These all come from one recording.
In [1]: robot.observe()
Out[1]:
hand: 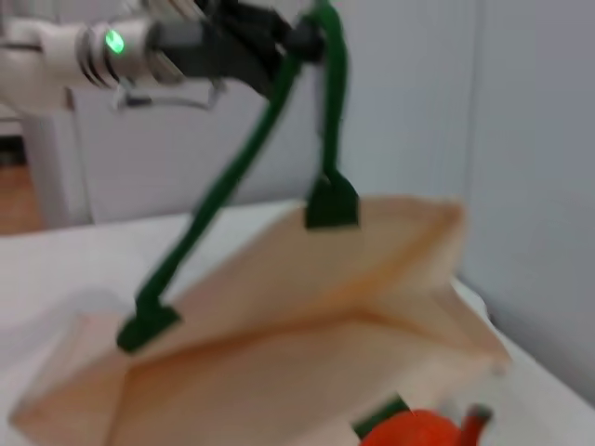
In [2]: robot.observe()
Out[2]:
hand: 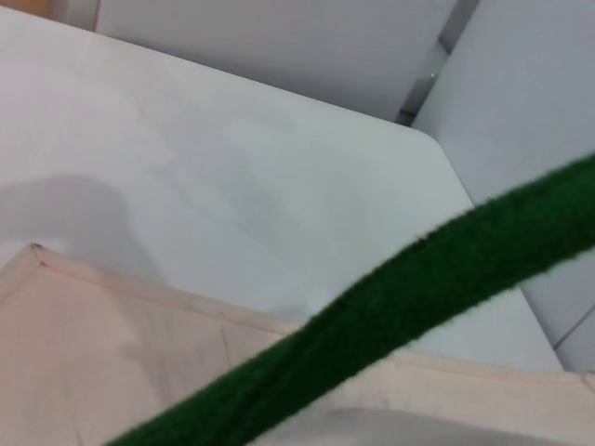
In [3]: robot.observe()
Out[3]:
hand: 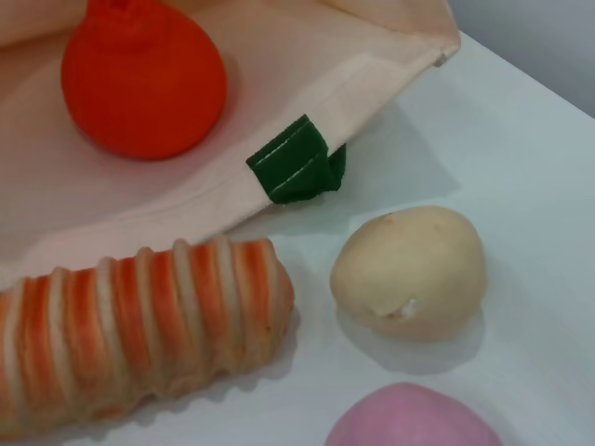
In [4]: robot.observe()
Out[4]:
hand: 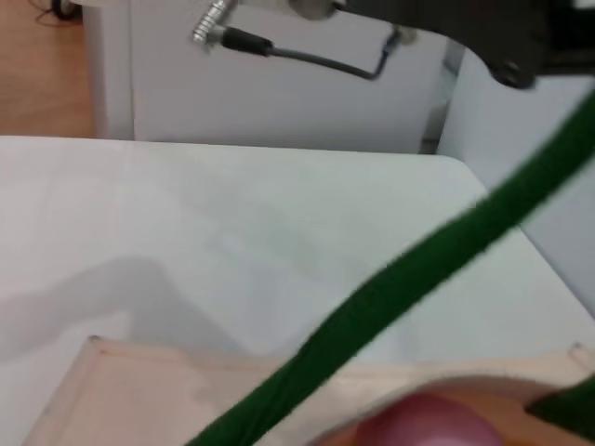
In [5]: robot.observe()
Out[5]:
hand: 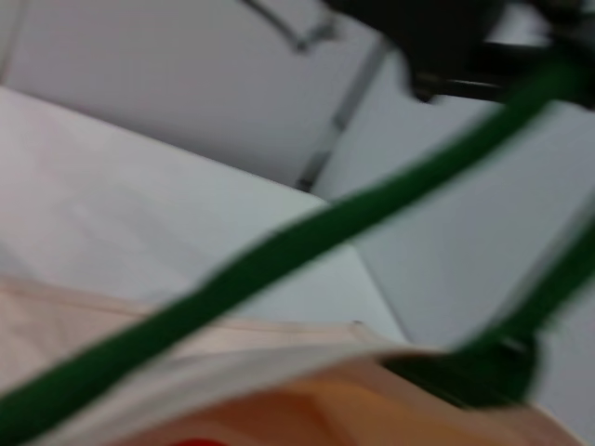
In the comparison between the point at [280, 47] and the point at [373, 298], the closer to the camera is the point at [373, 298].
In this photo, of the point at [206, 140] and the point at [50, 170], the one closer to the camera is the point at [50, 170].
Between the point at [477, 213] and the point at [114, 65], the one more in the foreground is the point at [477, 213].
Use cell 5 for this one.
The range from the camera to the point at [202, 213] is 55.0 cm.
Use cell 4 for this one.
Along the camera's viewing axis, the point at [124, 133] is 67.8 cm out.
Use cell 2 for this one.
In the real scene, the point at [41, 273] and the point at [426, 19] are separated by 50.4 cm, point to point.
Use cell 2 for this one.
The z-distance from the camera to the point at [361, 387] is 33.8 cm.
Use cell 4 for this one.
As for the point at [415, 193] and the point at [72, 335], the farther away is the point at [415, 193].
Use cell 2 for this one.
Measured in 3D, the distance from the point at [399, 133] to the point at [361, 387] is 37.7 cm.
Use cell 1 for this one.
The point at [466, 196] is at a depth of 66.9 cm.
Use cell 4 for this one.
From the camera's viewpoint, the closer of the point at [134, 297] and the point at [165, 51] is the point at [134, 297].
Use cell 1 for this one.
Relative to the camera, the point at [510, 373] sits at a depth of 52.6 cm.
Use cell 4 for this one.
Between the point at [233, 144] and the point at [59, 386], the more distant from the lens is the point at [233, 144].
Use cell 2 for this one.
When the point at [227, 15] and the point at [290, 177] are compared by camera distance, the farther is the point at [227, 15].
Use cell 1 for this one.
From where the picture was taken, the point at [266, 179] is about 97.1 cm away.
